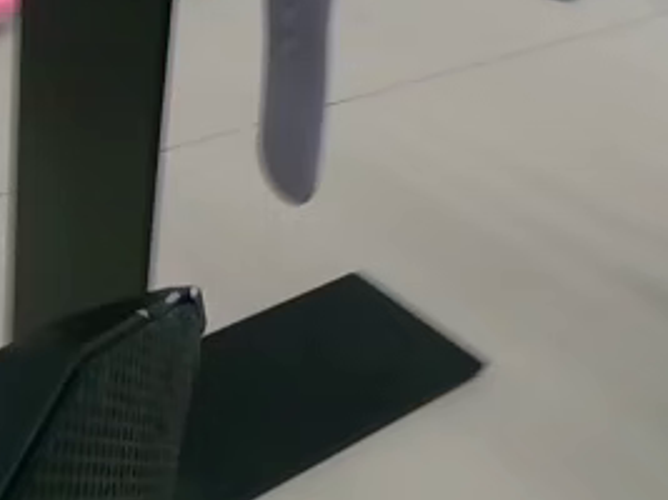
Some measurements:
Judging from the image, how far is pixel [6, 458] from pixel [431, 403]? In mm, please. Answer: 213 millimeters
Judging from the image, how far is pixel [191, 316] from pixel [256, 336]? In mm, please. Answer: 184 millimeters
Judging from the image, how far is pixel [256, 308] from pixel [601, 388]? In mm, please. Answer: 105 millimeters
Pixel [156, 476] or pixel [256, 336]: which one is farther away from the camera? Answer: pixel [256, 336]
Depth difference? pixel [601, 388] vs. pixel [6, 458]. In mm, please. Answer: 216 millimeters
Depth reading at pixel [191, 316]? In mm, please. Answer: 103 millimeters
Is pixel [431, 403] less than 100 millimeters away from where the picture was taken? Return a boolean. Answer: false
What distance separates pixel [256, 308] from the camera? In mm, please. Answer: 299 millimeters
